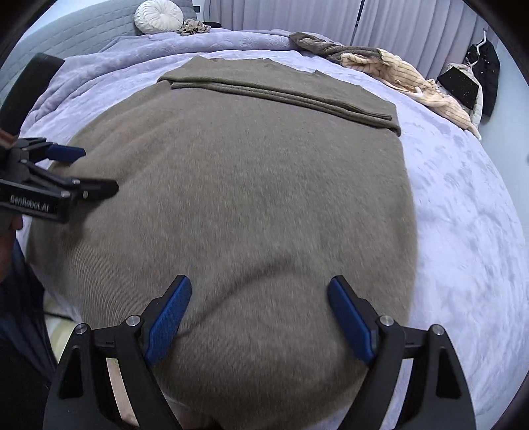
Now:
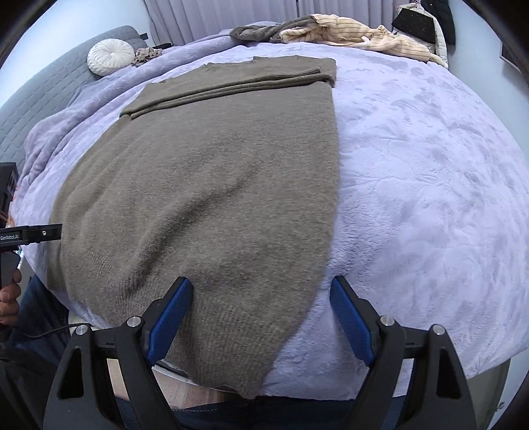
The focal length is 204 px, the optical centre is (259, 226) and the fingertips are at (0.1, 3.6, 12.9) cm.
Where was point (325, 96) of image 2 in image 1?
[399, 153]
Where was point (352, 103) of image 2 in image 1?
[416, 168]
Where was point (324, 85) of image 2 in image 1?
[395, 137]
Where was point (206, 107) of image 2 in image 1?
[273, 110]
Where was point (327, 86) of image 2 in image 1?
[398, 139]
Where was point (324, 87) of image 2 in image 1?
[396, 140]
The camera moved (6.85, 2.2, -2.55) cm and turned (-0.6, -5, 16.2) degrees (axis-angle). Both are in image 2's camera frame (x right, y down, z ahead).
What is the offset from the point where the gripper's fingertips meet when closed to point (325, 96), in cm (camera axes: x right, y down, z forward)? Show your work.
Match in image 1: (399, 153)
Lens distortion: too large to triangulate
Estimated depth ~ 19.5 cm
Right of the camera ~ 7.8 cm
Down from the camera ~ -15.3 cm
From the fingertips = (right, down, depth) - fingertips = (7.8, -15.3, 19.5) - (0.1, 3.6, 12.9) = (7.7, -18.9, 6.6) cm
Would the fingertips close on that exact spot? no
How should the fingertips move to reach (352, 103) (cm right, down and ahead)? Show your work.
Match in image 1: (416, 168)
Lens distortion: too large to triangulate
Estimated depth ~ 19.5 cm
Right of the camera ~ 11.3 cm
Down from the camera ~ -14.9 cm
From the fingertips = (right, down, depth) - fingertips = (11.3, -14.9, 19.5) - (0.1, 3.6, 12.9) = (11.2, -18.5, 6.6) cm
Would the fingertips close on that exact spot? no
